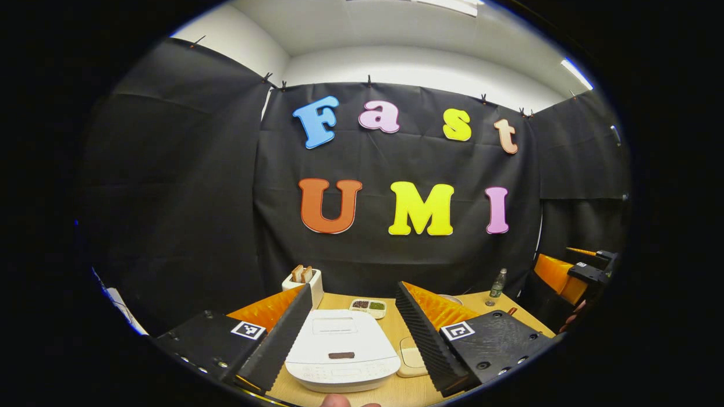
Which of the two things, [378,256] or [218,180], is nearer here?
[218,180]

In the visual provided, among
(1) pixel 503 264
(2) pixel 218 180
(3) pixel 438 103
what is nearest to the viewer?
(2) pixel 218 180

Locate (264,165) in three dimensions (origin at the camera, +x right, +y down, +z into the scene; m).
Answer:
(-0.489, -0.218, 0.824)

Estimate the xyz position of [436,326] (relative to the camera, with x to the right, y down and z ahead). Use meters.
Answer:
(0.039, 0.073, 0.071)

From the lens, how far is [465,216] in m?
0.812

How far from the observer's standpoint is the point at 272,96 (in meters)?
0.844

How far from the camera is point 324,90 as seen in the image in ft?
2.851

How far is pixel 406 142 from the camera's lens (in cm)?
86.0

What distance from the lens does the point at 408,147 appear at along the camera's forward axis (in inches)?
33.84

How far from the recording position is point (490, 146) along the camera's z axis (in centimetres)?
77.8

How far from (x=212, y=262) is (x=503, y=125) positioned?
1646 mm

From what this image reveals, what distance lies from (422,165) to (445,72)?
0.874 m

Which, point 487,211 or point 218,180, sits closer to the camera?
point 218,180

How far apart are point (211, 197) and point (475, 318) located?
85.2 cm

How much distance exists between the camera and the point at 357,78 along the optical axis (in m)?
0.919

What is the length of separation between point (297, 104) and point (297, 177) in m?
0.494

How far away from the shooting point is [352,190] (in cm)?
87.3

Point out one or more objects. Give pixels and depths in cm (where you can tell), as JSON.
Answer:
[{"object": "white toaster", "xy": [317, 286], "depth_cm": 61.2}, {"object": "small beige board", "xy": [412, 357]}, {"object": "white rice cooker", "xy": [341, 349]}, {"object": "divided dish", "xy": [368, 306], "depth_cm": 62.6}, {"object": "bottle", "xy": [499, 284], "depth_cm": 53.3}]
